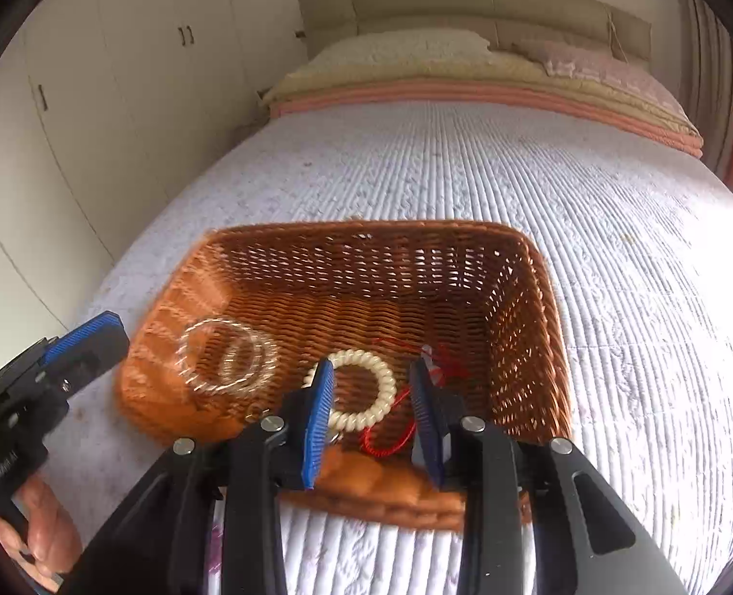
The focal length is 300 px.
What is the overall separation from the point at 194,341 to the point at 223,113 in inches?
66.83

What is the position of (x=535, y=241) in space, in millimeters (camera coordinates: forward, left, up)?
(276, -178, 60)

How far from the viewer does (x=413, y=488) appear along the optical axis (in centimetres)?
10.6

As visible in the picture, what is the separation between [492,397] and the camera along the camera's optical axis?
6.73 inches

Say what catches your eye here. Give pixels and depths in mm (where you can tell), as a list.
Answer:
- orange wicker basket (529,321): 152 mm
- red cord (401,443)
- cream coil band (375,384)

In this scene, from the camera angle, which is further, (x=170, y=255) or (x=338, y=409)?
(x=170, y=255)

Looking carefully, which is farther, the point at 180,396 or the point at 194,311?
the point at 194,311

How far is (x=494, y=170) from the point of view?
0.393 m

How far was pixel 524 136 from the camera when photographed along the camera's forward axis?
49.5cm

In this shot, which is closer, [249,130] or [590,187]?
[590,187]

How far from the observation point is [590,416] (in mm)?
152

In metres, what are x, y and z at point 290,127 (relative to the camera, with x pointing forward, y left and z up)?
(0.739, 0.221, 0.488)

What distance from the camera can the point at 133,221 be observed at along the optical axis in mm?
961

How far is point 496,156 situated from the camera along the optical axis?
42.8cm

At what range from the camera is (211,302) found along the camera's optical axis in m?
0.251

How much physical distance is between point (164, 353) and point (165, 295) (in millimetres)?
48

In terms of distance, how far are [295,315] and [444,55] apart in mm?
958

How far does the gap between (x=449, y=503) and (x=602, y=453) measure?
0.133 m
